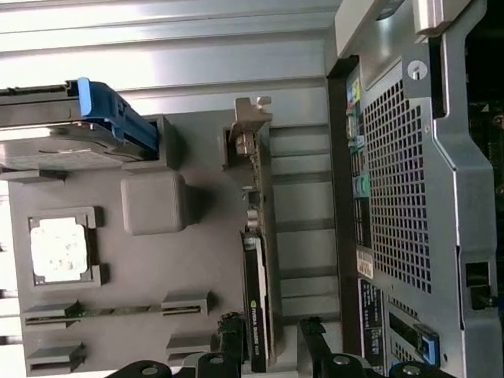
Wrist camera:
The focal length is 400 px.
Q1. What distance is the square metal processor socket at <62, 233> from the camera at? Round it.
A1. The square metal processor socket at <62, 233> is at a depth of 0.31m.

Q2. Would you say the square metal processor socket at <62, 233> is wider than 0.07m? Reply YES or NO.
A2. NO

